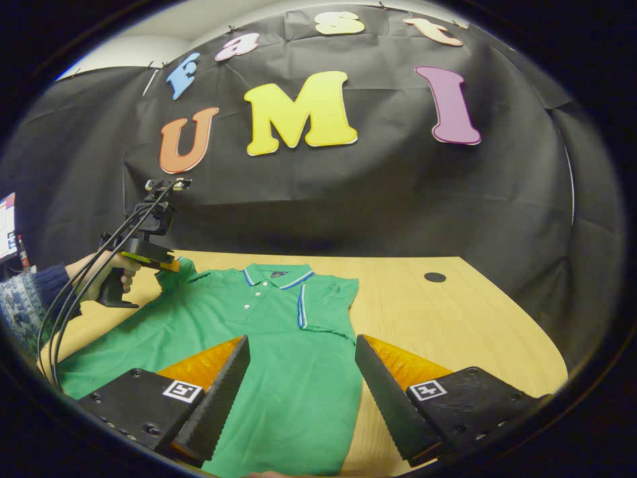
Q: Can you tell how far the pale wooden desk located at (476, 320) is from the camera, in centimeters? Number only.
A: 27
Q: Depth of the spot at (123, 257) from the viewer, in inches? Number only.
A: 9
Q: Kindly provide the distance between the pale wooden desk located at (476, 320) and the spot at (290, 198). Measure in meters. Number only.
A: 0.57
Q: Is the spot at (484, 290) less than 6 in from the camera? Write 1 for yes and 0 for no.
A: 0
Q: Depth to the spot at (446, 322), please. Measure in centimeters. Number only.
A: 28
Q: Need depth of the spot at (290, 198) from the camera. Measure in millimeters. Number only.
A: 607
